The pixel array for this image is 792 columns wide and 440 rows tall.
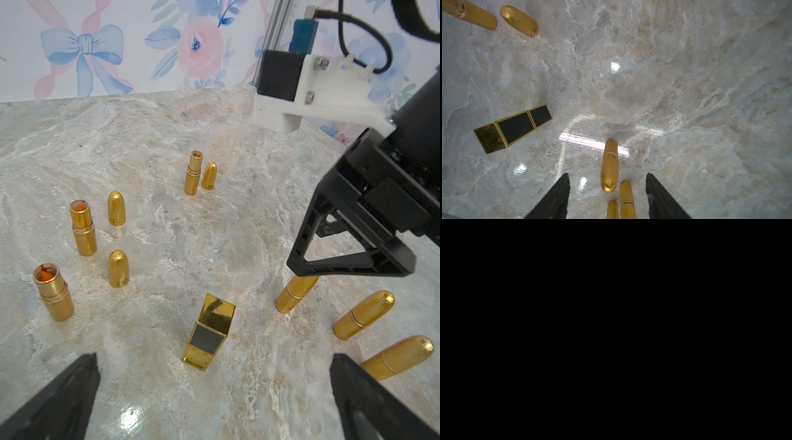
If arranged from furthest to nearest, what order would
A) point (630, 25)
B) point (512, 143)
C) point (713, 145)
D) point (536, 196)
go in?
point (536, 196), point (713, 145), point (630, 25), point (512, 143)

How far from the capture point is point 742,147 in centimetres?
16.9

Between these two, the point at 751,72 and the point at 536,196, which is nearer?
the point at 751,72

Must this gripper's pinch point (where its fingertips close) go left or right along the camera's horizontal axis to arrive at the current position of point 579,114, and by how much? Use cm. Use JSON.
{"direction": "left", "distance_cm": 4.4}

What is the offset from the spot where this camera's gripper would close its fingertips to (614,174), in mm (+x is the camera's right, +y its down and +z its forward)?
(5, 7, 21)

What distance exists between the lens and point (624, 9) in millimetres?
144

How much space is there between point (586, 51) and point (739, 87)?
0.647 ft

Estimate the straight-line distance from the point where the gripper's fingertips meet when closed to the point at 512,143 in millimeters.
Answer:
91

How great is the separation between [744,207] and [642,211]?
6.01 inches

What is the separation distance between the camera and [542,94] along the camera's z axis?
0.171 metres

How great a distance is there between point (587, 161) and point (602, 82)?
112 mm

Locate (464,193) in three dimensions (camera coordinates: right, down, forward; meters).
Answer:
(-0.256, 0.139, 0.216)

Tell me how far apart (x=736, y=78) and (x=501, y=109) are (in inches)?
12.59

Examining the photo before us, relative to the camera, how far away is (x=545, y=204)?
2.53 inches

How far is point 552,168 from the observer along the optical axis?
0.635 feet

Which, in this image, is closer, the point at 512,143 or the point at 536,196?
the point at 512,143

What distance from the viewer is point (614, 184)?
11.1cm

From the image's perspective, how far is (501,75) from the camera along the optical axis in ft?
0.554

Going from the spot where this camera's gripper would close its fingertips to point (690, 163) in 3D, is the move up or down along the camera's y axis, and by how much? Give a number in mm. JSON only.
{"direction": "down", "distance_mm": 22}

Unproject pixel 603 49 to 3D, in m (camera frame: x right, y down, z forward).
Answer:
(-0.007, -0.071, 0.155)

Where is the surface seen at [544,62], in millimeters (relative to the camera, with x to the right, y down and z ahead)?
(-85, -57, 162)

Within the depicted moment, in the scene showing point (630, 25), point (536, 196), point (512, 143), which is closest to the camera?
point (512, 143)

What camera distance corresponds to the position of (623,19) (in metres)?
0.147

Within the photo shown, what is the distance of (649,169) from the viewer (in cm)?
18.4

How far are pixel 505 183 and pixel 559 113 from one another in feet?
0.503

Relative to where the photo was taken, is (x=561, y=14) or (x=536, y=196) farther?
(x=536, y=196)

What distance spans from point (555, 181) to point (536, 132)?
0.266 feet
